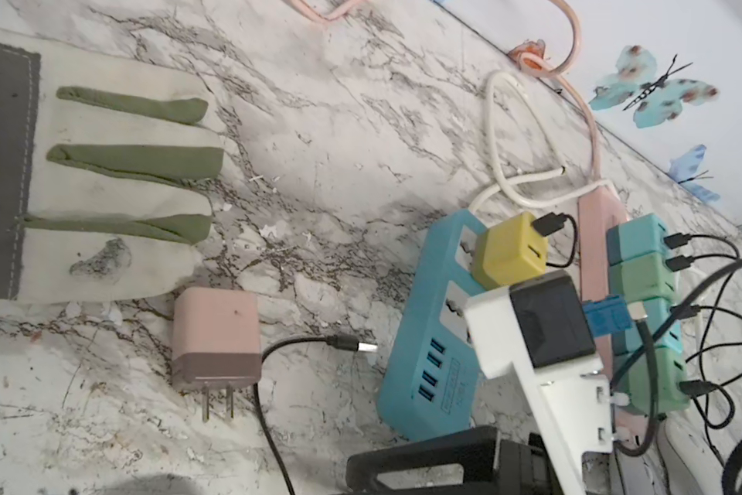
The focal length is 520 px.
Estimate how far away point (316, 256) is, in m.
0.343
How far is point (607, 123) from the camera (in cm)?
69.7
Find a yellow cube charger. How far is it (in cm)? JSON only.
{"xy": [509, 260], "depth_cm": 34.5}
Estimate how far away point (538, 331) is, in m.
0.191
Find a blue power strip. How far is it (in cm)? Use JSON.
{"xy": [427, 392], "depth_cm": 31.5}
